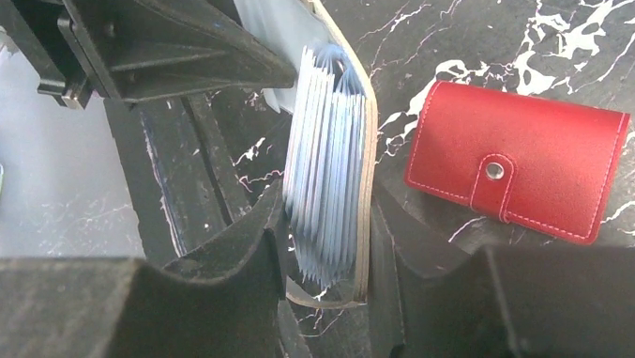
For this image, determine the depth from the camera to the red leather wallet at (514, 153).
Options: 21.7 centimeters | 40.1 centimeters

21.7 centimeters

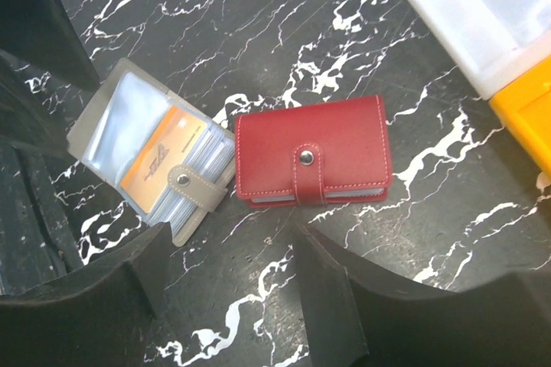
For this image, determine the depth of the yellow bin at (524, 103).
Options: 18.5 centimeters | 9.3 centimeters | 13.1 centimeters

18.5 centimeters

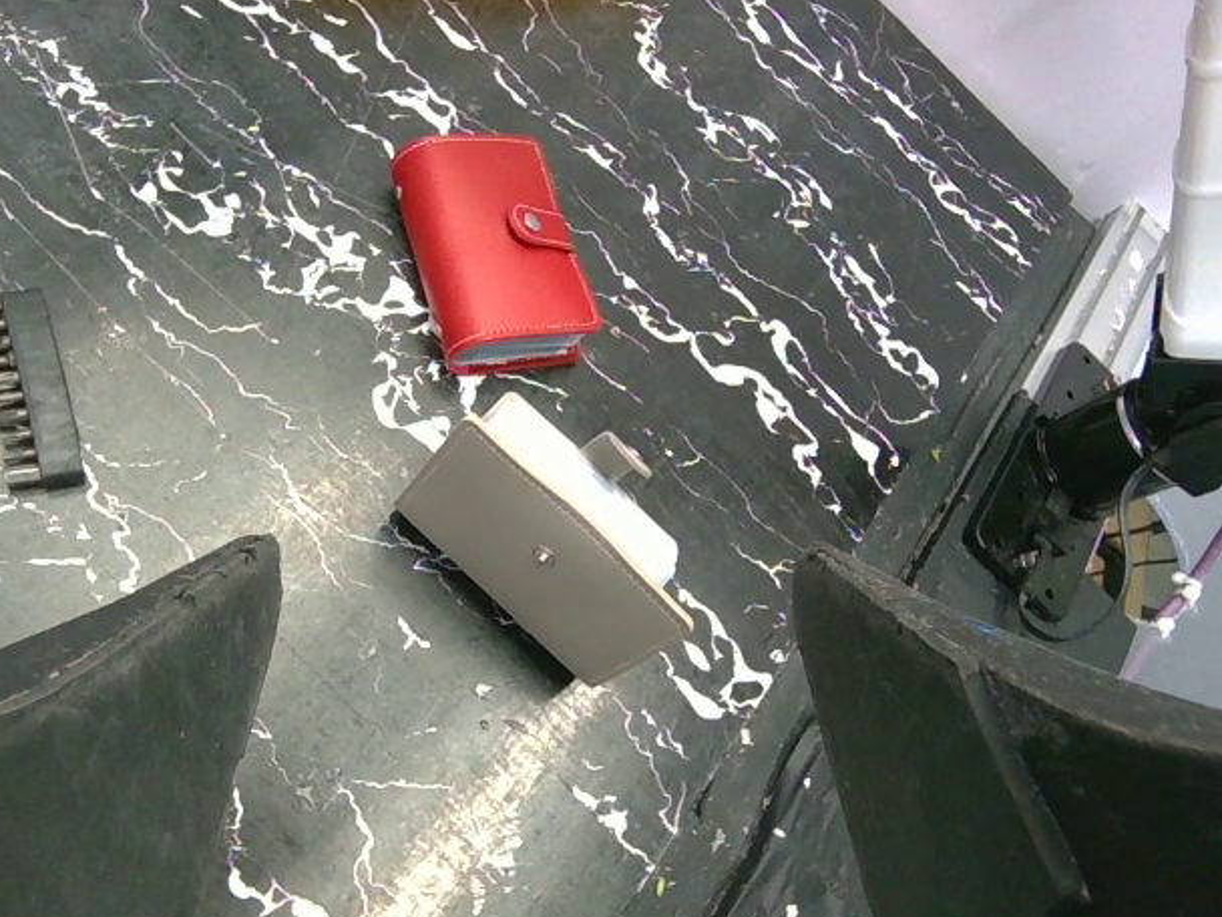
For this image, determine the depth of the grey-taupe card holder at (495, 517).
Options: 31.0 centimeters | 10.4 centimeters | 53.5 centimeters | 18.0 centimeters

31.0 centimeters

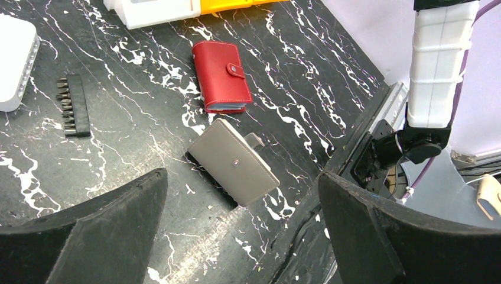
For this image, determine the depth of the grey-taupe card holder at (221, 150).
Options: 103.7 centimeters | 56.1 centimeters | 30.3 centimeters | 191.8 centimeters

30.3 centimeters

